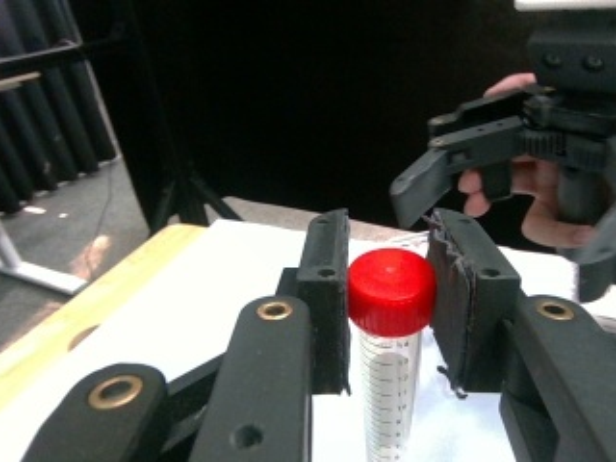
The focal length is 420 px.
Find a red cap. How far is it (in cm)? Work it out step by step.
Pixel: (391, 276)
Opposite edges: (391, 249), (391, 335)
Apparent size = 335 − 249 = 86 px
Real size ≈ 2.0 cm
Depth = focal length × real size / apparent size = 420 × 2.0 / 86 = 9.8 cm
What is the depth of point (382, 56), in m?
1.082
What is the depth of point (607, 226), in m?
0.157
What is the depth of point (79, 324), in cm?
50.1
